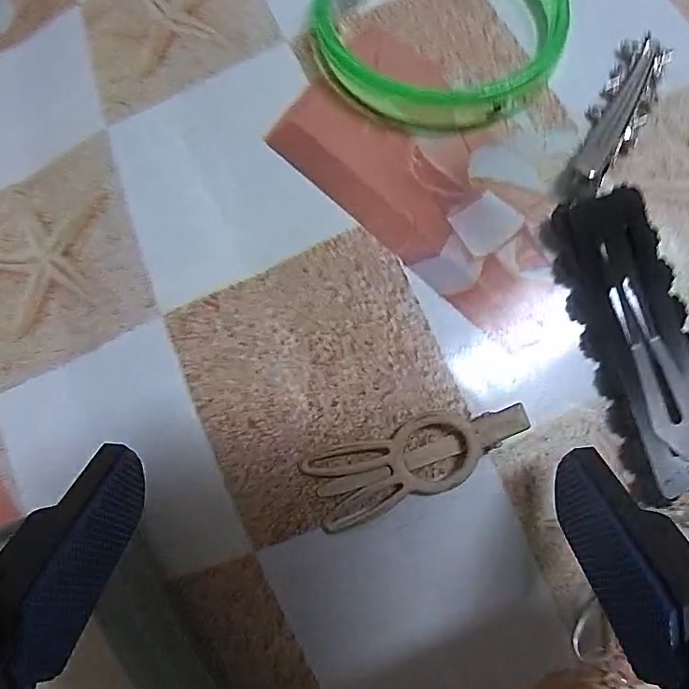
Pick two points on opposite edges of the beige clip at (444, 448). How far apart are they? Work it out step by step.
Real size ≈ 5.4 cm
Edge pixels: (321, 495), (527, 417)
Size in the image = √((527 - 321)² + (495 - 417)²) = 220 px
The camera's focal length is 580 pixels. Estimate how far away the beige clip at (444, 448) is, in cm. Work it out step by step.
Distance = focal length · real size / size in the image = 580 · 5.4 / 220 = 14.2 cm
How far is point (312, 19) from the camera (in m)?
0.167
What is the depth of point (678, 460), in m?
0.122
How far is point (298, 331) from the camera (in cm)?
14.5
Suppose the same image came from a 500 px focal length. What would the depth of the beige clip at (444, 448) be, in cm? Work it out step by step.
Distance = focal length · real size / size in the image = 500 · 5.4 / 220 = 12.3 cm
